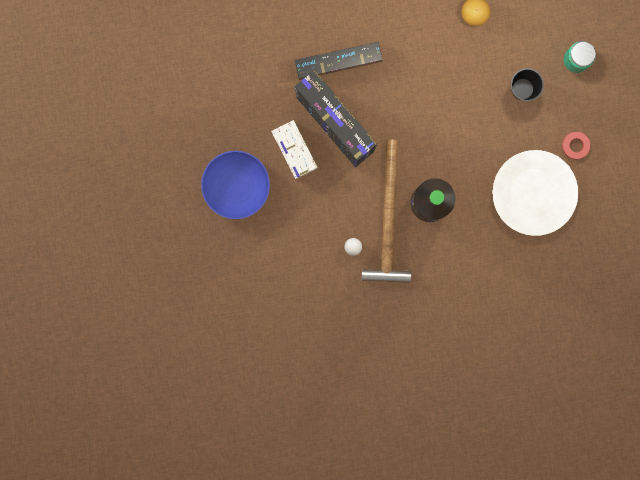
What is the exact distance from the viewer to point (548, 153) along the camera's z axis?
4.926 metres

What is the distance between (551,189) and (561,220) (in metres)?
0.075

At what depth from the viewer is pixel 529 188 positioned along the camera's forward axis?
16.224 ft

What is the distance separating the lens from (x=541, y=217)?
494.3 cm

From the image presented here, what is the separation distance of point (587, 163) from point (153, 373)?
3.563ft

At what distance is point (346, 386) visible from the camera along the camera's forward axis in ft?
16.210

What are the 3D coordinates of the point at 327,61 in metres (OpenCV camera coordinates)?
(0.017, -0.400, 4.916)

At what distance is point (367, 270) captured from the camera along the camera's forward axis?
193.87 inches

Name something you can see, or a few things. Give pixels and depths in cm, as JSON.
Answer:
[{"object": "cup", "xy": [527, 84], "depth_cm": 495.0}, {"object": "box", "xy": [335, 118], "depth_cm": 466.5}]

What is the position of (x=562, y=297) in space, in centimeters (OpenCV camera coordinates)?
(54.6, 12.9, 494.4)

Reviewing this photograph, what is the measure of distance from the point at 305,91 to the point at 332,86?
296mm

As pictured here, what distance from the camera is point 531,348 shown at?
194.57 inches

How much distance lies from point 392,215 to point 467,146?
0.761ft

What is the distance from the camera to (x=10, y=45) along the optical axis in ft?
16.262

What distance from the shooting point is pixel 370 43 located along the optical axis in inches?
193.57
